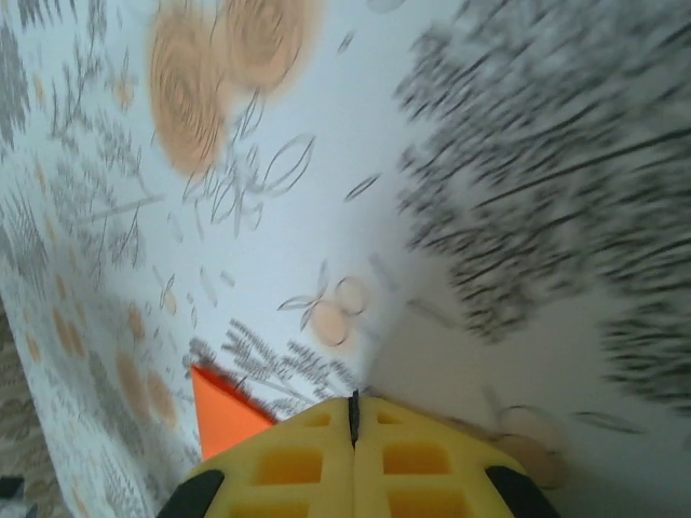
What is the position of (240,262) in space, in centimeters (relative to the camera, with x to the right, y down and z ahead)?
(-3.1, 0.1, 11.9)

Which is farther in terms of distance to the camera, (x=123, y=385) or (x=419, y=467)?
(x=123, y=385)

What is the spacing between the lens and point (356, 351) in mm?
94

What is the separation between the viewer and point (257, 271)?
4.48 inches

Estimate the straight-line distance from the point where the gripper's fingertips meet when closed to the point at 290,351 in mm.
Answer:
27

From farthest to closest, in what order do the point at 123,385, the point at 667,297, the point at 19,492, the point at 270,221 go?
1. the point at 123,385
2. the point at 19,492
3. the point at 270,221
4. the point at 667,297

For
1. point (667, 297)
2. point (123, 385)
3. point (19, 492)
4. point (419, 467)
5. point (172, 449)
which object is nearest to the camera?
point (667, 297)

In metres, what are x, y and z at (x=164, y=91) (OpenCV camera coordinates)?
(-0.055, -0.050, 0.126)

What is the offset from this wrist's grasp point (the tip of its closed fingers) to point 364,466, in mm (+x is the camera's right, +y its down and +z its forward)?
(1, -4, -30)

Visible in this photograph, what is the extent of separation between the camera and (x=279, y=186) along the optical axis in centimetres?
9.9

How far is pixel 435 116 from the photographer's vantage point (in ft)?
0.221

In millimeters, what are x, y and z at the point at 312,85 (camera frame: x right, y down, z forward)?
(-7, -35, 84)

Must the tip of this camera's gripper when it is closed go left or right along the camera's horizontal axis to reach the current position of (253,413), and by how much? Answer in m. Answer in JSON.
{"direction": "left", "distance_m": 0.031}

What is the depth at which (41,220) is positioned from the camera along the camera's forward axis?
284 mm

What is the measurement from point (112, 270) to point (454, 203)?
0.610 ft

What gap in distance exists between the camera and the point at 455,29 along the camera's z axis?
0.203 feet

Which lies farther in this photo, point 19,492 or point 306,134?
point 19,492

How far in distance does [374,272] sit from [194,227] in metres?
0.073

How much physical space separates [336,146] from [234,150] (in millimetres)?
37

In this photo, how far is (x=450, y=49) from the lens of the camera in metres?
0.063

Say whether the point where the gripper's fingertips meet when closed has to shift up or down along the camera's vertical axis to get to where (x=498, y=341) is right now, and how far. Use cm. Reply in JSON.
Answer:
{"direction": "up", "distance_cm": 2.2}

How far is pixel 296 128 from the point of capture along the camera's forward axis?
90mm

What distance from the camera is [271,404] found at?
125 mm

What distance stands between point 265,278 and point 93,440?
0.335 meters

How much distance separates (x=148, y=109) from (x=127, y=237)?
0.063 meters

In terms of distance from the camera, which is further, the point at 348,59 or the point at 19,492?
the point at 19,492

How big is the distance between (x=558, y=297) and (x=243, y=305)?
0.088 meters
